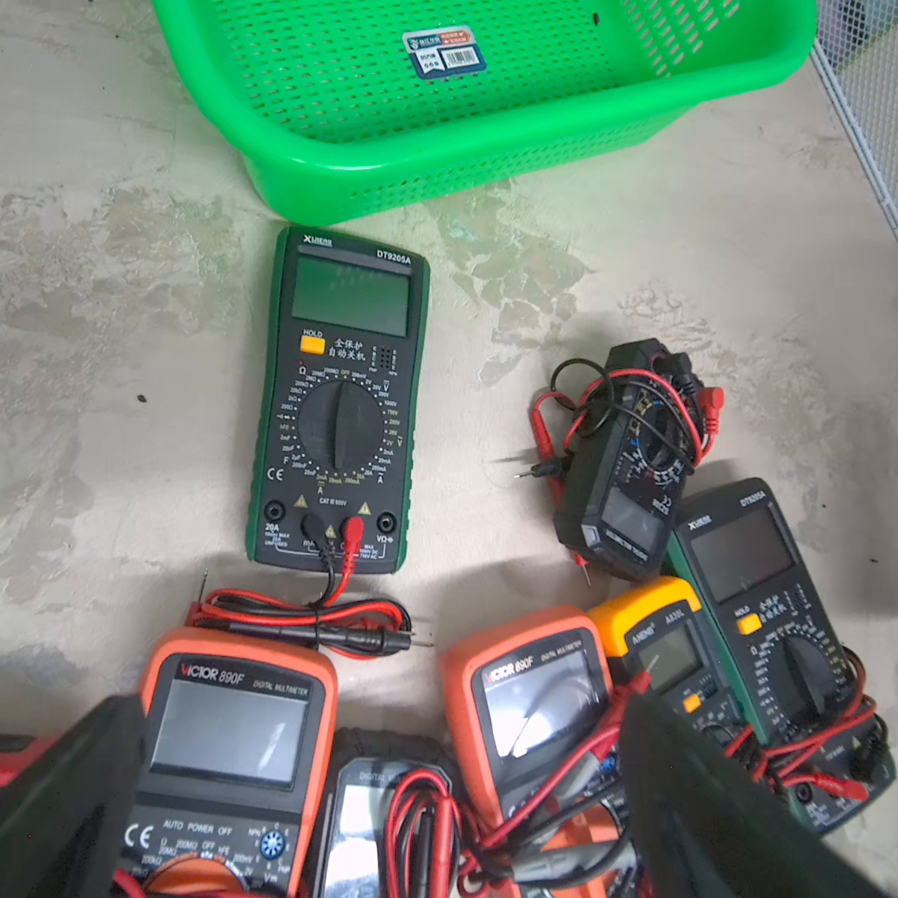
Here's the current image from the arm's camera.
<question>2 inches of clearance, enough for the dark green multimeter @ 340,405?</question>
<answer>No.</answer>
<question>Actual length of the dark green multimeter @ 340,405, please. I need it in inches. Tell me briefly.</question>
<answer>Approximately 5.9 inches.</answer>
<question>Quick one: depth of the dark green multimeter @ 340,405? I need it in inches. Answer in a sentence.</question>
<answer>The depth is 9.9 inches.</answer>
